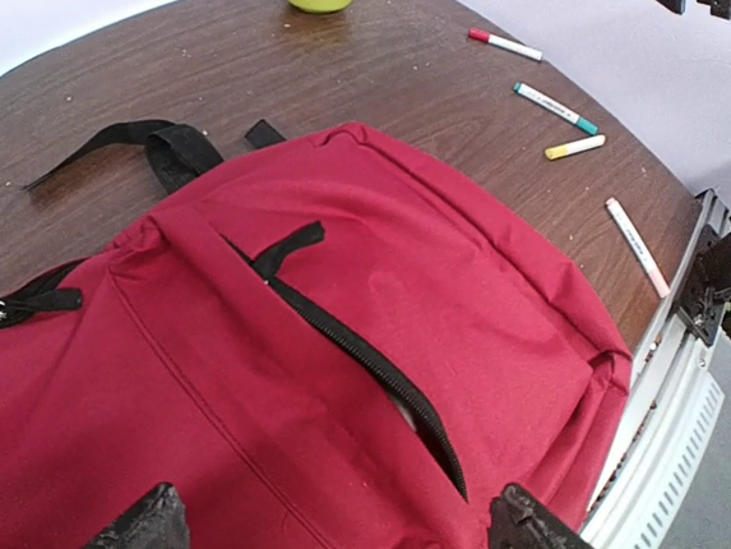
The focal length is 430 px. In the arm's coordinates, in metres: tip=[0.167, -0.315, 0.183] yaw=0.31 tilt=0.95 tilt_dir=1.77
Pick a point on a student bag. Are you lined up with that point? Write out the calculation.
Student bag: pixel (489, 314)
Where the gripper would land if lowered straight down: (307, 511)
Offset right in the image ≈ 0.103 m
Offset up in the image ≈ 0.107 m
Image right, in the arm's axes = (cos(yaw), sin(yaw)) = (cos(0.31), sin(0.31)) = (0.952, 0.305)
Image up, in the arm's axes = (-sin(yaw), cos(yaw)) = (-0.305, 0.952)
Move = offset right · image right + offset up · image up = 0.103 · (0.952, 0.305) + 0.107 · (-0.305, 0.952) = (0.065, 0.133) m
Target = tip + move = (0.167, -0.315) + (0.065, 0.133) = (0.232, -0.182) m
Distance to move = √(0.065² + 0.133²) = 0.148 m
Lined up (within 0.02 m)? 0.148 ≥ 0.02, so no
